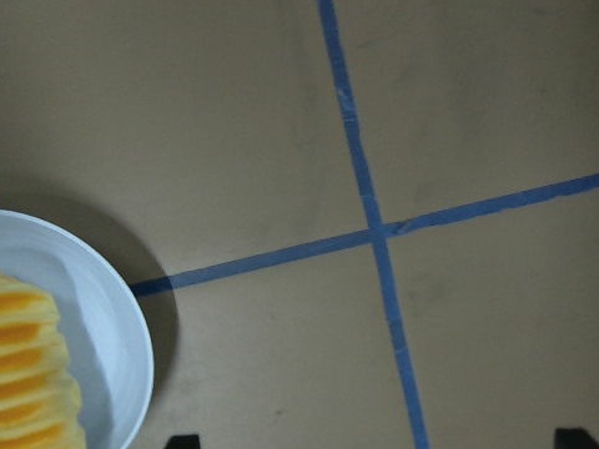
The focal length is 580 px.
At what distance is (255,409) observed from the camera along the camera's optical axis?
0.406m

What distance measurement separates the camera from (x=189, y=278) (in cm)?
39.2

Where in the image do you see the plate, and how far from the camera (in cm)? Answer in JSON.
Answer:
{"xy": [110, 311], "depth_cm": 39.5}

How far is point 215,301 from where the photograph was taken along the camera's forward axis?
15.51 inches

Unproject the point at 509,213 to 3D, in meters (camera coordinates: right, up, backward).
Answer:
(0.139, 0.007, -0.378)

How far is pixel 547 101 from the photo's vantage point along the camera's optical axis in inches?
14.40

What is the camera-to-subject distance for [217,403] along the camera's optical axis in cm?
40.7

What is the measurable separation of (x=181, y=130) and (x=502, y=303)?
242mm

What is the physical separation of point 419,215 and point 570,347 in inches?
5.62

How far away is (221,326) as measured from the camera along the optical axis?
1.302ft

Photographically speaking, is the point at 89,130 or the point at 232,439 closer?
the point at 89,130

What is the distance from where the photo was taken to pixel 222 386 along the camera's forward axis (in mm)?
404

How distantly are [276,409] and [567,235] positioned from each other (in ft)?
0.761

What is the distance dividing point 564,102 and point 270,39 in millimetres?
192

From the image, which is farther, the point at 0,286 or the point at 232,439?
the point at 232,439

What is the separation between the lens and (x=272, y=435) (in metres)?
0.409

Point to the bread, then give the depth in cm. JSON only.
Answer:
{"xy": [16, 392], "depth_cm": 35.6}

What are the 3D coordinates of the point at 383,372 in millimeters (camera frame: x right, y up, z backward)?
(58, -103, -399)
